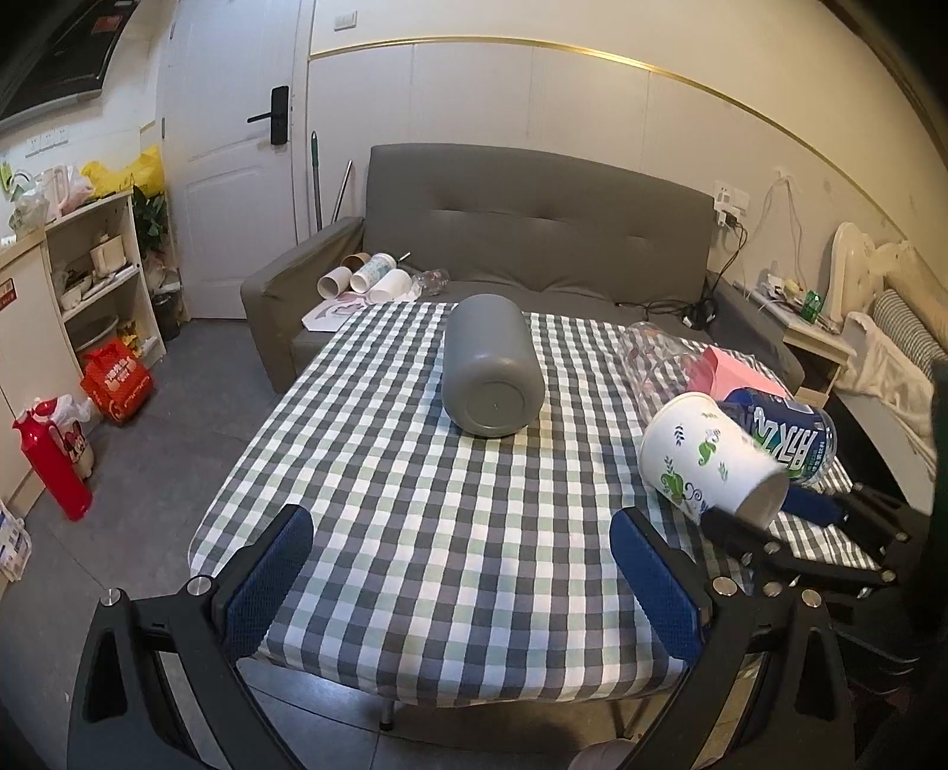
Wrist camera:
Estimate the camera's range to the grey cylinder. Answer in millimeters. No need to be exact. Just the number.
224

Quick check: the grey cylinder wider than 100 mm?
No.

